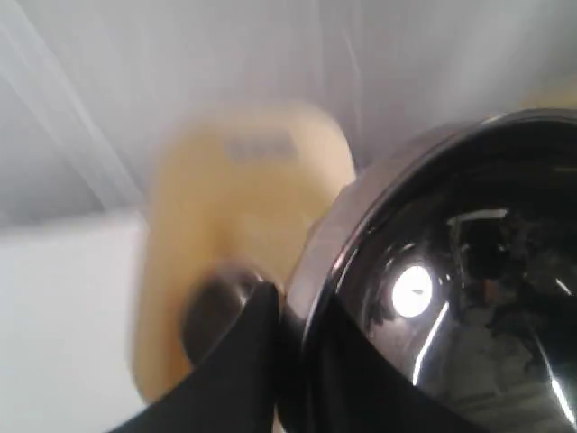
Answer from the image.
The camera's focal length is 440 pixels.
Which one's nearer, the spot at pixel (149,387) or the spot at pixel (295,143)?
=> spot at pixel (149,387)
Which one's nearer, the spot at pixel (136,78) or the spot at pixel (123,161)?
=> spot at pixel (136,78)
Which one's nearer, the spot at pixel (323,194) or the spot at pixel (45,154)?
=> spot at pixel (323,194)
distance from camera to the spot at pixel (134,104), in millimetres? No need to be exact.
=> 524
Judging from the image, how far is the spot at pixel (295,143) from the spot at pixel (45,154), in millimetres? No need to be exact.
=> 337
